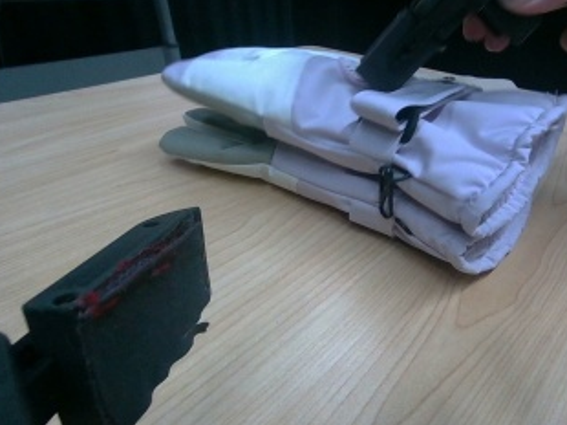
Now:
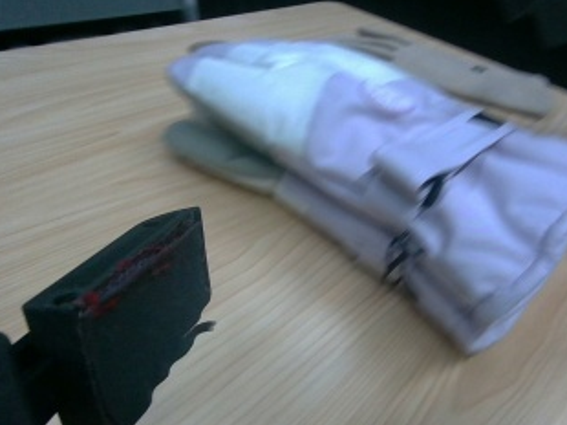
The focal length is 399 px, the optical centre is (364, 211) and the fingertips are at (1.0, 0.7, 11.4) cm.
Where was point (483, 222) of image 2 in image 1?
[457, 142]
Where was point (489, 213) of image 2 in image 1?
[462, 138]
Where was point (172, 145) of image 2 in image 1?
[168, 150]
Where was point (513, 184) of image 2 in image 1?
[480, 116]
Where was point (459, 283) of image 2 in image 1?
[442, 189]
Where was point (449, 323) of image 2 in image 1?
[440, 243]
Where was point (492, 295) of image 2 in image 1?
[475, 193]
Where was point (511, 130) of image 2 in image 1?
[475, 89]
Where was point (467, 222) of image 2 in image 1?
[442, 144]
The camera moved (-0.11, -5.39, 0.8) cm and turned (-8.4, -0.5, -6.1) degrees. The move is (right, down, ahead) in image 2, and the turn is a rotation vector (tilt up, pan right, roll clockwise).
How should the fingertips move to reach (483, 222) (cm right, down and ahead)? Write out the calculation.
Same point in image 1: (457, 142)
Lens distortion: small
With the camera's turn undone = (457, 142) rotated by (8.4, 0.5, 6.1) degrees = (474, 91)
Shift in y = 91 − 222 = -131 px
Pixels from centre = 91 − 211 = -120 px
Depth = (focal length × move down − pixels from centre × move ahead) / shift = (399 × (-5.39) − (-120) × 0.8) / (-131) = (-2150.61 − (-96)) / (-131) = -2054.61 / (-131) = 15.7 cm
Right of the camera = (x − centre x) × depth / focal length = (483 − 364) × 15.7 / 399 = 4.7 cm
Down from the camera = (y − centre y) × depth / focal length = (222 − 211) × 15.7 / 399 = 0.4 cm
Offset = (right, down, depth) − fingertips = (4.7, 0.4, 15.7) − (1.0, 0.7, 11.4) = (3.7, -0.3, 4.3) cm
If I closed now, would that point be between the fingertips? no
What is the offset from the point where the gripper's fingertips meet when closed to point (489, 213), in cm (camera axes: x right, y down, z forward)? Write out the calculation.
Same point in image 1: (462, 138)
Lens distortion: small
With the camera's turn undone = (462, 138) rotated by (8.4, 0.5, 6.1) degrees = (480, 87)
Shift in y = 87 − 213 = -126 px
Pixels from centre = 87 − 211 = -124 px
Depth = (focal length × move down − pixels from centre × move ahead) / shift = (399 × (-5.39) − (-124) × 0.8) / (-126) = (-2150.61 − (-99.2)) / (-126) = -2051.41 / (-126) = 16.3 cm
Right of the camera = (x − centre x) × depth / focal length = (489 − 364) × 16.3 / 399 = 5.1 cm
Down from the camera = (y − centre y) × depth / focal length = (213 − 211) × 16.3 / 399 = 0.1 cm
Offset = (right, down, depth) − fingertips = (5.1, 0.1, 16.3) − (1.0, 0.7, 11.4) = (4.1, -0.6, 4.9) cm
If I closed now, would that point be between the fingertips? no
